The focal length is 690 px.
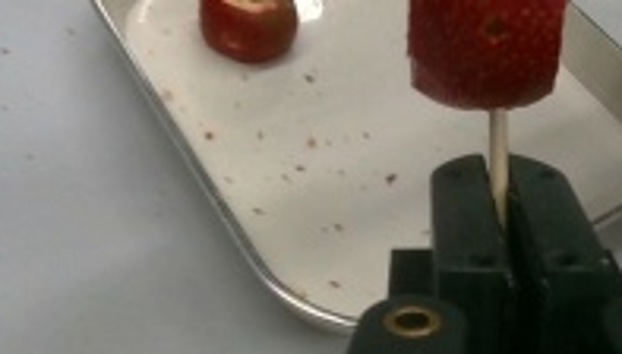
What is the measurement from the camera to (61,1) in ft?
0.736

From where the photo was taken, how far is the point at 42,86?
201 mm

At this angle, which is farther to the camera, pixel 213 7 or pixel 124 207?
pixel 213 7

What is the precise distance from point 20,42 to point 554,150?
0.532 ft

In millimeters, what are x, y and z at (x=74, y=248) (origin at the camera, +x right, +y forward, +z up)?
(-54, 171, -17)

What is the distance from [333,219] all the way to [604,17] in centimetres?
16.3

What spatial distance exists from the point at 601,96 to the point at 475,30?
17.2 centimetres

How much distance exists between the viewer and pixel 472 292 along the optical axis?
2.94 inches

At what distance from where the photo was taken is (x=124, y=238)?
17.4 cm

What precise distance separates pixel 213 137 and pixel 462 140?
0.242ft

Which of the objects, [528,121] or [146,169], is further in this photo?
[528,121]

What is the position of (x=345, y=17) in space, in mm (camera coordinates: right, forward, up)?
(13, 236, 55)

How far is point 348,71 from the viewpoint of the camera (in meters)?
0.218

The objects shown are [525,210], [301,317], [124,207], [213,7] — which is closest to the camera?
[525,210]

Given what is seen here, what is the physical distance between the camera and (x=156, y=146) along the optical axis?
0.633ft

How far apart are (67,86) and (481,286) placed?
6.22 inches

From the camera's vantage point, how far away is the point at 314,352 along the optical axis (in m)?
0.160

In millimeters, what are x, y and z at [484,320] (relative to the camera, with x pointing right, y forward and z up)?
(20, 75, -16)

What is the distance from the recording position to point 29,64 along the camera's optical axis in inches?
8.09

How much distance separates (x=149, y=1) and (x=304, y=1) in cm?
5.0

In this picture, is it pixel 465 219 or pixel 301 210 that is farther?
pixel 301 210

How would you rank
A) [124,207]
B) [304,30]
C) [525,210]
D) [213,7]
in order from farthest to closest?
1. [304,30]
2. [213,7]
3. [124,207]
4. [525,210]

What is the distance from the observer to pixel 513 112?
0.219 m
